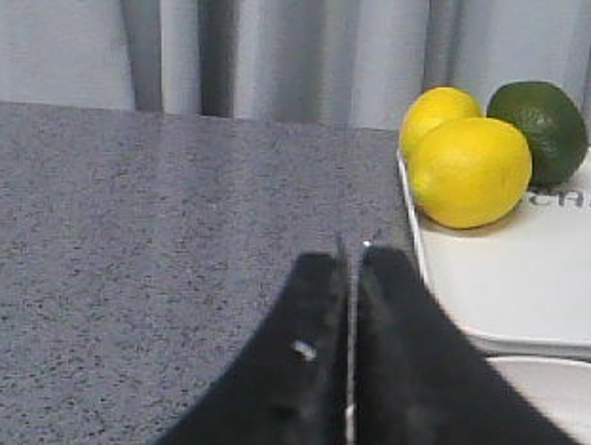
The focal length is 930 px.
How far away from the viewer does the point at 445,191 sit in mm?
530

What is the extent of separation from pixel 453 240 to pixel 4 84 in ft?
1.264

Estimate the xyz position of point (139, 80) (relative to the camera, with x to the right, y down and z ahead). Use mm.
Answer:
(-125, -113, 746)

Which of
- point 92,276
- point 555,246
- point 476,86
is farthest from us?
point 476,86

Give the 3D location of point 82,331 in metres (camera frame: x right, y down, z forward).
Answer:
(-0.097, 0.049, 0.445)

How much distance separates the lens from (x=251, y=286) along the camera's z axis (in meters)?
0.490

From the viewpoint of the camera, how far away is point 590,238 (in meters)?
0.556

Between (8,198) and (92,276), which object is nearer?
(92,276)

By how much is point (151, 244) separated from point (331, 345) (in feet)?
1.439

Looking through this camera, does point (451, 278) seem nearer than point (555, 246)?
Yes

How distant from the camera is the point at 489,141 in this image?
538 millimetres

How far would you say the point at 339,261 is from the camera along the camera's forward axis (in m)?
0.120

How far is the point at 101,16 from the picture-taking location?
70.3cm

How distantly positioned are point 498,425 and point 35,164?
0.575 metres

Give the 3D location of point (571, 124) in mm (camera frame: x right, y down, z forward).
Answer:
(180, -63, 597)

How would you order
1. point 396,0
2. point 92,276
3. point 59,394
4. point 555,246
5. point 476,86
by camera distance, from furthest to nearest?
point 476,86, point 396,0, point 555,246, point 92,276, point 59,394

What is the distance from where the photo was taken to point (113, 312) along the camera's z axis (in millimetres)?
462

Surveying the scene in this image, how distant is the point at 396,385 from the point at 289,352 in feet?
0.036

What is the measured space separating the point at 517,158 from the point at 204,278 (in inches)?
7.71

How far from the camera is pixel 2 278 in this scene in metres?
0.487

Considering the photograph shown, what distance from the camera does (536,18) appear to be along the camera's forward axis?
0.686 meters

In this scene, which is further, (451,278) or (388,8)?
(388,8)

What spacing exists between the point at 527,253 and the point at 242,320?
176 millimetres
